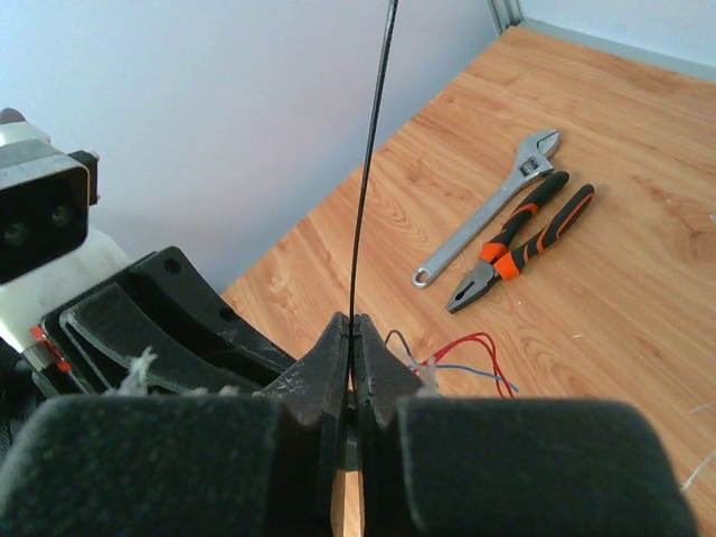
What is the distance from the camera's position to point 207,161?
638 millimetres

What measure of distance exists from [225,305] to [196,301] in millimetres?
13

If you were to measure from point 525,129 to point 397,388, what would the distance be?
21.95 inches

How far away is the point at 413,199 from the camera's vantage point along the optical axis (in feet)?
1.979

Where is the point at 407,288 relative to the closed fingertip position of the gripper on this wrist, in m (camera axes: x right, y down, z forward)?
(0.071, 0.008, 0.386)

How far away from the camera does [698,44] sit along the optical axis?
1.568ft

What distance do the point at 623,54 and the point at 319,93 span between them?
405mm

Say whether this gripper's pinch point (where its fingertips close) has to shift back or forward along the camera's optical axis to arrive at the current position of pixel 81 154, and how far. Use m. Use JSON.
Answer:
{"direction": "forward", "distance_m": 0.025}

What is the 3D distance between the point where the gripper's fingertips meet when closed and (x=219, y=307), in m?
0.066

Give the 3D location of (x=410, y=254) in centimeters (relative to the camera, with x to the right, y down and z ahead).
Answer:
(7.1, -1.4, 55.9)

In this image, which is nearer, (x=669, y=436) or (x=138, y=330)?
(x=138, y=330)

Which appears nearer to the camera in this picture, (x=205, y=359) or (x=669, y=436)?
(x=205, y=359)

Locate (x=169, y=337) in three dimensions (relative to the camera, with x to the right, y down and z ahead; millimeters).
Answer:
(-71, 27, 166)

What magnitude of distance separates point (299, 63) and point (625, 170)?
0.439 metres

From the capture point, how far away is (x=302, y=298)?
24.63 inches

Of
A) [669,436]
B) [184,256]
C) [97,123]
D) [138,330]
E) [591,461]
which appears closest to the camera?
[591,461]

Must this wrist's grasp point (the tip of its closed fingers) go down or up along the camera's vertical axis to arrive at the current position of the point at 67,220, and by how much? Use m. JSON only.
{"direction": "up", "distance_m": 0.037}

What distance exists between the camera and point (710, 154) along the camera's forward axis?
421mm

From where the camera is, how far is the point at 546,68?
0.590m

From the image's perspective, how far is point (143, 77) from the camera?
1.781 feet

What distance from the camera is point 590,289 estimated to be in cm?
42.0

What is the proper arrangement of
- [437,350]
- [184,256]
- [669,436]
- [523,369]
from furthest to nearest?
[437,350], [523,369], [669,436], [184,256]

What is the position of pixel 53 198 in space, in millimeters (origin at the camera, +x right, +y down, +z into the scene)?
(-112, -25, 160)

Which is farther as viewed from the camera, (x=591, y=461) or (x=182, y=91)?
(x=182, y=91)

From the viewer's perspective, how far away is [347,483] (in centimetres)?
45.3

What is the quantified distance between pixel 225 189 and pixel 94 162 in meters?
0.511

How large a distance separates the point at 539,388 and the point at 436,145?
371 millimetres
